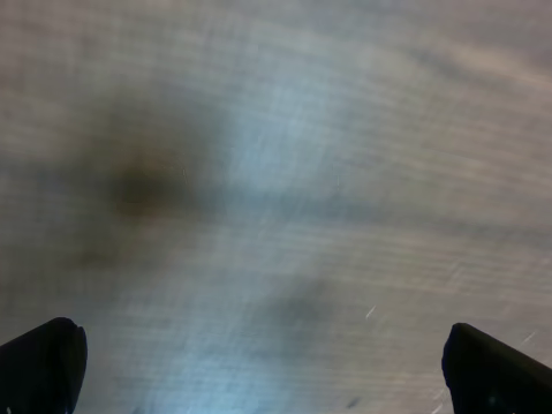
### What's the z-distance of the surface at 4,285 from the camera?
0.128 m

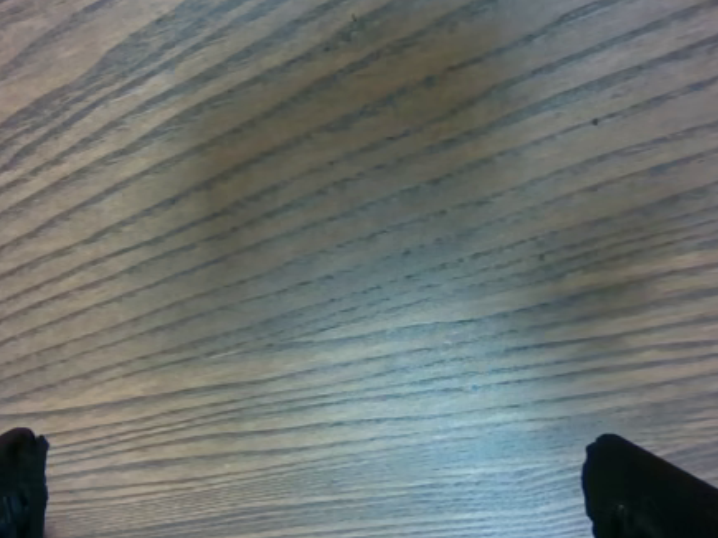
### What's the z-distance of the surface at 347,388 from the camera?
0.185 m

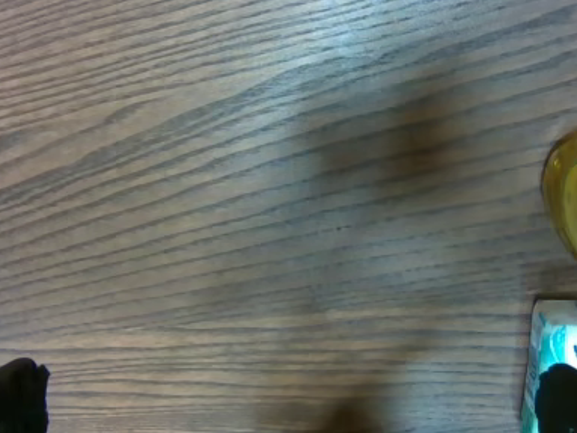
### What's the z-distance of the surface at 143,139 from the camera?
0.241 m

